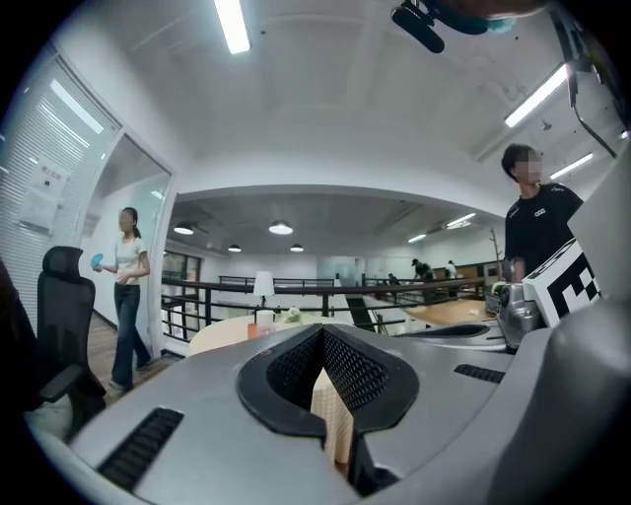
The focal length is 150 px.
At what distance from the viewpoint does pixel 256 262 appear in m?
6.37

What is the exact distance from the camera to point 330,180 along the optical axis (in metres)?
1.64

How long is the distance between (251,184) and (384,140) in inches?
73.77

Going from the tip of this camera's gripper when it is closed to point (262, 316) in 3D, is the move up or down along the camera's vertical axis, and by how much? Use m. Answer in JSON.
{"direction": "down", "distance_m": 0.268}

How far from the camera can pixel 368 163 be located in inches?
66.67

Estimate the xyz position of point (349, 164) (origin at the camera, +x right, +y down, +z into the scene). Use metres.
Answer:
(0.373, -1.082, 1.682)

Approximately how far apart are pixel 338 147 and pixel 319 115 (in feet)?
2.02

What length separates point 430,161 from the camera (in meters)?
1.74

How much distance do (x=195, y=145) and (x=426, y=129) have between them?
3.67m

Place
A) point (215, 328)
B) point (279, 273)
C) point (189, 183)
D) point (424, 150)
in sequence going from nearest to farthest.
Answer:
1. point (215, 328)
2. point (189, 183)
3. point (424, 150)
4. point (279, 273)

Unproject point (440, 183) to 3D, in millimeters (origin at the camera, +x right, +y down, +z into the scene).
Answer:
(1773, -989, 1728)

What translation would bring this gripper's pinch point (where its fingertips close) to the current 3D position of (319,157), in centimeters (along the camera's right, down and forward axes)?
(-0.2, -122.5, 157.0)

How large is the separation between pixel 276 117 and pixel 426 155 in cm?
228.9

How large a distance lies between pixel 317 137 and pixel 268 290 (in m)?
1.95

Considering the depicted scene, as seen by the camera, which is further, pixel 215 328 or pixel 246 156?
pixel 246 156

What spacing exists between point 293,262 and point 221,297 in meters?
3.69

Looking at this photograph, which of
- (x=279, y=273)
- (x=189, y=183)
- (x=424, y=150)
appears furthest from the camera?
(x=279, y=273)

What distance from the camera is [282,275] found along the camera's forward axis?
6.44 meters

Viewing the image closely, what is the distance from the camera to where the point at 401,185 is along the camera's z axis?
66.30 inches

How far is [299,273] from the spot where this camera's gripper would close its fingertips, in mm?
6552

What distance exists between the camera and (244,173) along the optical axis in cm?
162.0

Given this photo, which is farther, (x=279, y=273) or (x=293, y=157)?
(x=279, y=273)

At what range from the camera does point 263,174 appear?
1.62 m

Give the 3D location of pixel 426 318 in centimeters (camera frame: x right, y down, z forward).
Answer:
(95.3, 59.9, 109.9)

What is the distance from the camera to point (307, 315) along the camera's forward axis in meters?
1.26

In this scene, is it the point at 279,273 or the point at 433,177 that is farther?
the point at 279,273

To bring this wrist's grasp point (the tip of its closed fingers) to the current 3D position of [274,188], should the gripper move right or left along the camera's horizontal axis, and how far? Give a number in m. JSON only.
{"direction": "left", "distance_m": 0.547}
